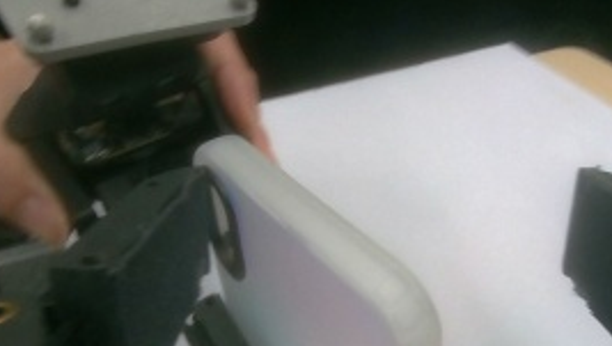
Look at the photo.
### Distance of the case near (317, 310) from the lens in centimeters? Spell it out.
Ten centimetres

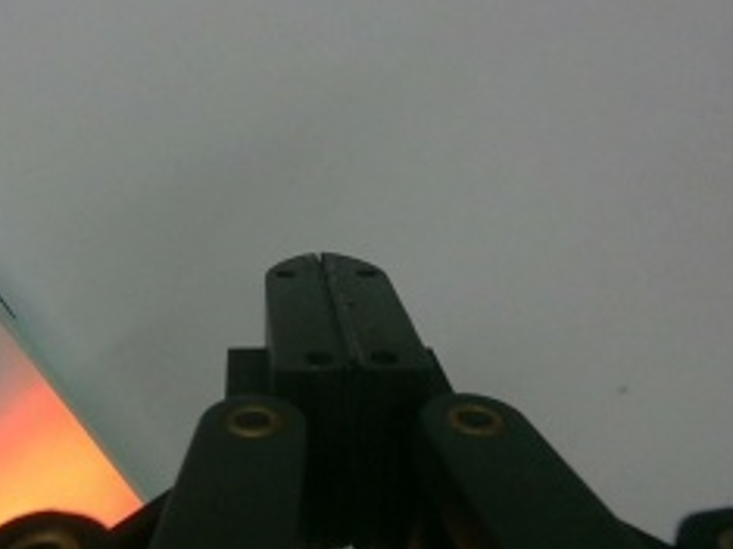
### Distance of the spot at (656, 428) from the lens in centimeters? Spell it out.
Fifteen centimetres

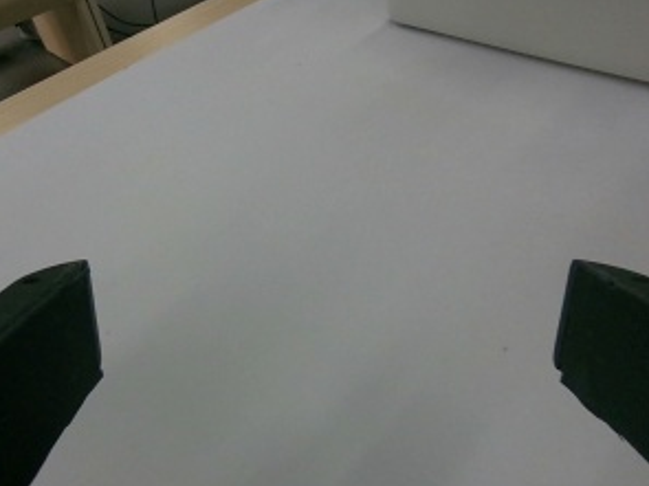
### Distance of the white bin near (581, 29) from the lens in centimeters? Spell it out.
Thirty-two centimetres

